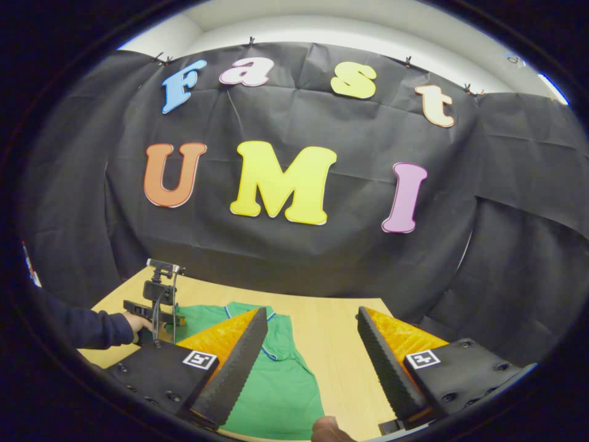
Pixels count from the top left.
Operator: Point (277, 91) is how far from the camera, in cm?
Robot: about 61.8 centimeters
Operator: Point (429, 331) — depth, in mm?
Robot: about 711 millimeters
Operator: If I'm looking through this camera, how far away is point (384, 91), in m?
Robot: about 0.606 meters
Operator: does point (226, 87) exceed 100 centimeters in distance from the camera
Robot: no
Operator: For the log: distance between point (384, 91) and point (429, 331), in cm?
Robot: about 136.0 centimeters
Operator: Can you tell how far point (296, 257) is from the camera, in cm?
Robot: about 72.4 centimeters
